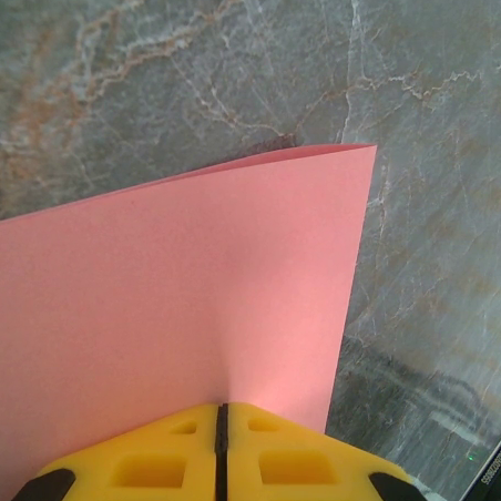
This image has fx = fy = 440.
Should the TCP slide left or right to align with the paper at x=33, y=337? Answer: left
